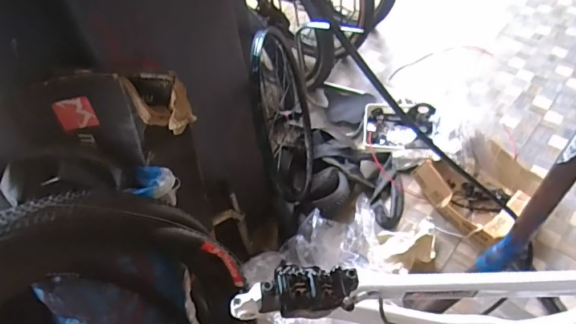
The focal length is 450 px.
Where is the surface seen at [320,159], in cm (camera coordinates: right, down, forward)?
(12.4, -1.0, 173.3)

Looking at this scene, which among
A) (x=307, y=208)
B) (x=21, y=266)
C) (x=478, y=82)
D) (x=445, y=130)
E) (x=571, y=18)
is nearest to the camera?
(x=21, y=266)

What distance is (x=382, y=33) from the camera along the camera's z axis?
2.417m

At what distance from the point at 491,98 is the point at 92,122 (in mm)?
1701

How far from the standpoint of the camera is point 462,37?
2326 mm

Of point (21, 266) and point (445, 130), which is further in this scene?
point (445, 130)

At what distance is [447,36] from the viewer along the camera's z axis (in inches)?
92.78

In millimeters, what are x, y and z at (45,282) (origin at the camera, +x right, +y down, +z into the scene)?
(-448, 222, 835)

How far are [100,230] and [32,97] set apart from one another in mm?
281

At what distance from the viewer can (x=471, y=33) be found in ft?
7.623

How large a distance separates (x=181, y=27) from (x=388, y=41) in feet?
5.031

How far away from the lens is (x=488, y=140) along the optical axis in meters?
1.638

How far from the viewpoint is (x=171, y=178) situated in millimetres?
965

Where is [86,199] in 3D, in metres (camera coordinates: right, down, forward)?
(-0.352, 0.066, 0.791)

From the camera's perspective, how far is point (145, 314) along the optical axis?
0.930 meters

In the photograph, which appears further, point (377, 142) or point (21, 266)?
point (377, 142)

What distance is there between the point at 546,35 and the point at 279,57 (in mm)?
1547

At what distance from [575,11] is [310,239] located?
2017mm

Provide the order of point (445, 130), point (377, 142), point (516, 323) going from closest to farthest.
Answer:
point (516, 323)
point (445, 130)
point (377, 142)

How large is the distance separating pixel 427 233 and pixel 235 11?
0.907 m

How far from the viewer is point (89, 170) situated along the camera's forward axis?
0.968 metres

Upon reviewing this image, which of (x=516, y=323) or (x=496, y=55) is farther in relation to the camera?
(x=496, y=55)

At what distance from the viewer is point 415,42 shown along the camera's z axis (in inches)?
89.61
